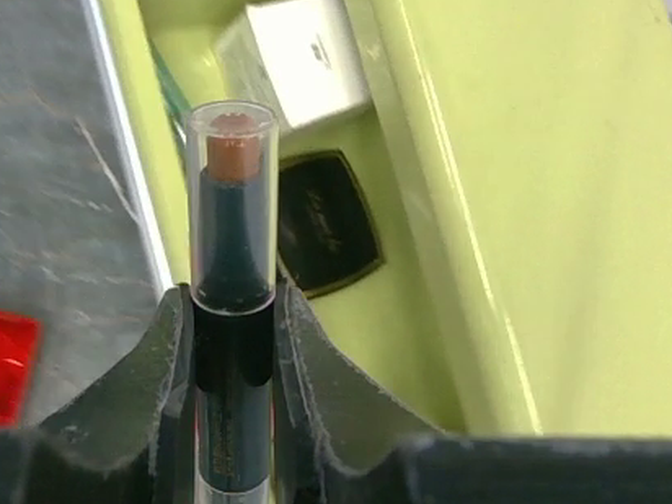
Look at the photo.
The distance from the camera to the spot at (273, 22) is 31.0 centimetres.
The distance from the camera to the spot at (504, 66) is 29.6 centimetres.
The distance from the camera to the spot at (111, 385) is 8.9 centimetres.
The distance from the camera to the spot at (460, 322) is 29.2 centimetres.
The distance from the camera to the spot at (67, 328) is 36.1 centimetres.
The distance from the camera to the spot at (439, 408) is 37.2 centimetres.
